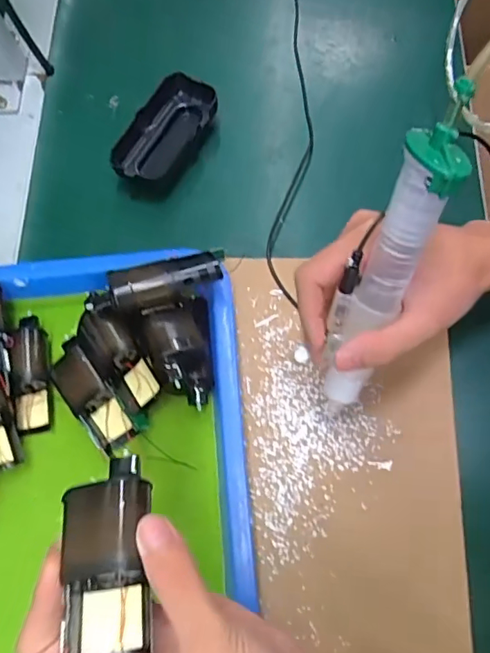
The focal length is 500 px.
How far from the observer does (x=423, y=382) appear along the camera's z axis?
0.362m

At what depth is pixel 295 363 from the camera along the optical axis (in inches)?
15.12

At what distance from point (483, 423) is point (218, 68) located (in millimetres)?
424

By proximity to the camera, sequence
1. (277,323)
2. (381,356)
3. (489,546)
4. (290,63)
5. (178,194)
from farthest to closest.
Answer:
(290,63)
(178,194)
(277,323)
(489,546)
(381,356)

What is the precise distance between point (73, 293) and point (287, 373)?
7.05 inches

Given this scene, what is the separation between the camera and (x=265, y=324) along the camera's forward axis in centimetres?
40.3

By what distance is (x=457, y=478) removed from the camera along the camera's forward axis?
1.090 feet

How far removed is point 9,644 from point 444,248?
1.190 feet

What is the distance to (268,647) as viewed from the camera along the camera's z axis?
210 millimetres

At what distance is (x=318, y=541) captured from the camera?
0.327 meters

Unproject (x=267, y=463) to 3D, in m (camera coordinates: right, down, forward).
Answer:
(0.018, 0.104, 0.355)

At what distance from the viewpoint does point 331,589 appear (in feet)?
1.026

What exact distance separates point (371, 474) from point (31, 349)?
0.264 meters

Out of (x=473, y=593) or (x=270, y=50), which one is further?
(x=270, y=50)

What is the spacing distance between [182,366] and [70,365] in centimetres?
9.1

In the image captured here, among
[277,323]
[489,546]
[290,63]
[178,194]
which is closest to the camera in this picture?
[489,546]

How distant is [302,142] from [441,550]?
36.6 cm

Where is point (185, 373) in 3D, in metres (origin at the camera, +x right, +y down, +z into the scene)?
(-0.038, 0.037, 0.351)

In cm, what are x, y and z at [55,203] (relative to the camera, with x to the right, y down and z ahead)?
(-16.6, -10.4, 50.3)

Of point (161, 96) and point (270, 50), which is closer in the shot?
point (161, 96)

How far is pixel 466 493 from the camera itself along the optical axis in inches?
13.10

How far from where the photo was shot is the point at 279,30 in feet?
1.829

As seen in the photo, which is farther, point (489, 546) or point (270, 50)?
point (270, 50)
